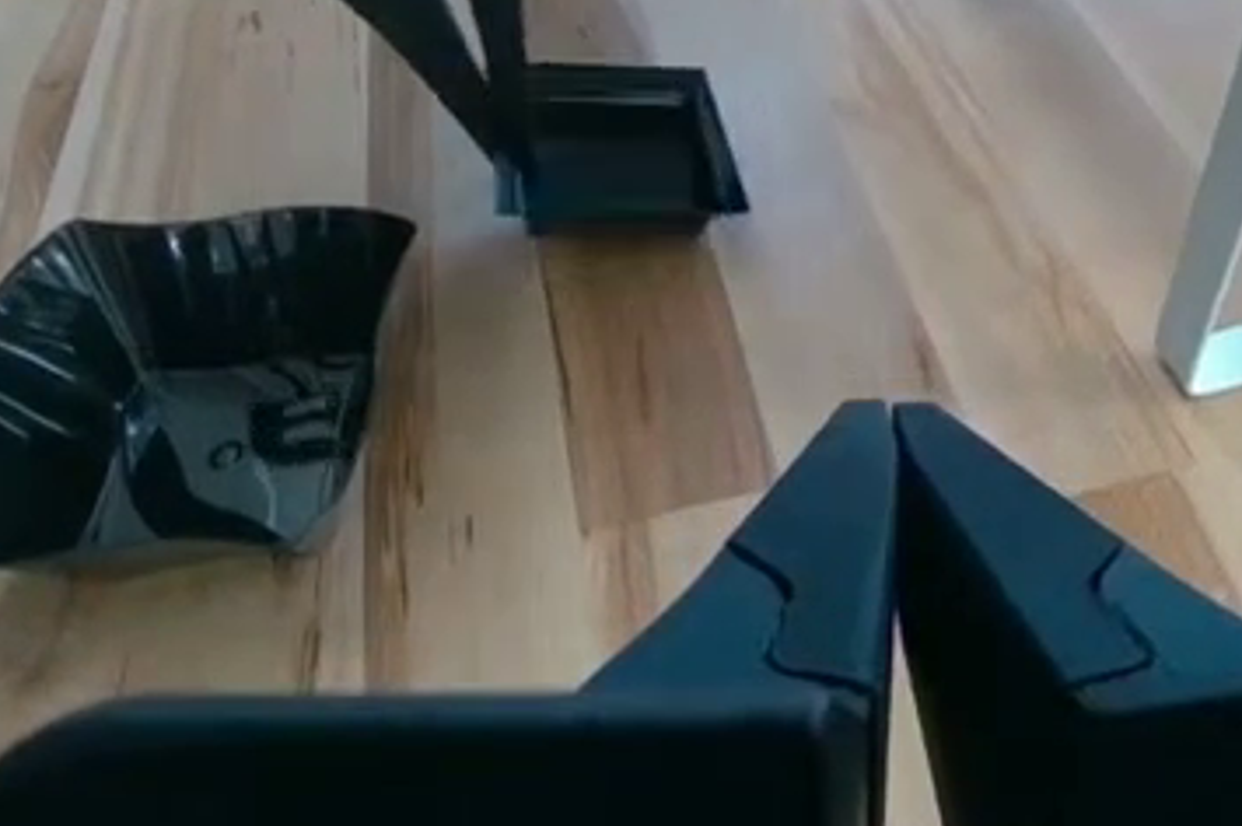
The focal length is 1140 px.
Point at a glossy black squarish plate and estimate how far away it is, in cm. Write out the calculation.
Pixel: (155, 407)
Edges: (123, 226), (142, 551)
Apparent span = √((142 − 123)² + (551 − 226)²) = 326 px
True span ≈ 7.3 cm
Distance from the camera = focal length × true span / apparent span = 1140 × 7.3 / 326 = 25.5 cm
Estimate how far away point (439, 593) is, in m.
0.230
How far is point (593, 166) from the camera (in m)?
0.307
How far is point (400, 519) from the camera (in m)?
0.243
